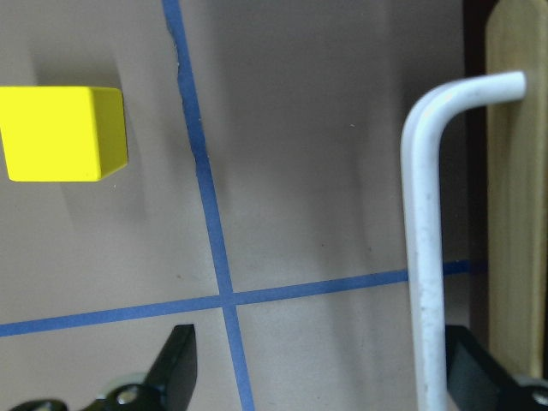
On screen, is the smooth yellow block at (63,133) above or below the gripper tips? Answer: In the picture, the smooth yellow block at (63,133) is above the gripper tips.
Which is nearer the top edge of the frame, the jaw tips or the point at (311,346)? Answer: The jaw tips are nearer the top of the frame than the point at (311,346).
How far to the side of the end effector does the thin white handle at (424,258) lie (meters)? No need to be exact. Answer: Probably 0.04 meters to the right.
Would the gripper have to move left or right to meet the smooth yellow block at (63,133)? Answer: Left for the smooth yellow block at (63,133).
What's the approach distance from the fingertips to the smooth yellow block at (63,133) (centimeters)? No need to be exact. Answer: Approximately 6 centimeters.
